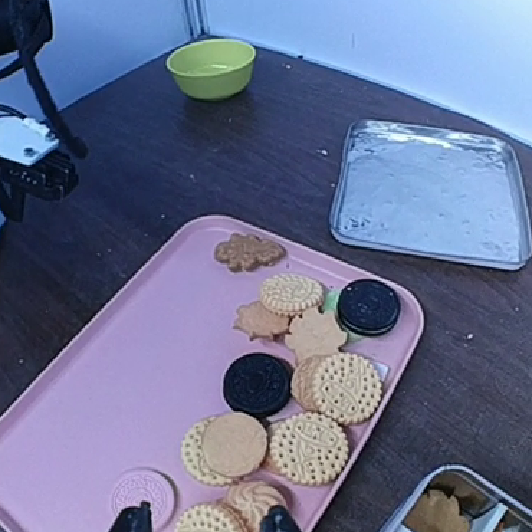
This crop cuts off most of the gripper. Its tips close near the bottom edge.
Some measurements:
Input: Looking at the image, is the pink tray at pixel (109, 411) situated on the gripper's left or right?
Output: Relative to the gripper, the pink tray at pixel (109, 411) is on the left.
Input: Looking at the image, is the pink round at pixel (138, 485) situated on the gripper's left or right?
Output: Relative to the gripper, the pink round at pixel (138, 485) is on the left.
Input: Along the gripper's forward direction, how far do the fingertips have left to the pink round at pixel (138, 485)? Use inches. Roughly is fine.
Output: Depth-wise, along the approach, the pink round at pixel (138, 485) lies in front of the fingers by 6 in.
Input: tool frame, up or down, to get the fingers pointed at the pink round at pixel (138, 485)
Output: For pointing at the pink round at pixel (138, 485), the required vertical shift in the end effector's frame is down.
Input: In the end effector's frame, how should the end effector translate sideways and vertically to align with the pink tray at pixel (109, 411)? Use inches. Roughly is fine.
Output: To center the pink tray at pixel (109, 411) on the tool axis, the gripper moves 2 in left and 6 in down.
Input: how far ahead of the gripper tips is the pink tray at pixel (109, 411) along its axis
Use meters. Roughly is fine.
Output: The forward offset of the pink tray at pixel (109, 411) from the gripper's fingertips along the gripper's pointing direction is 0.20 m.
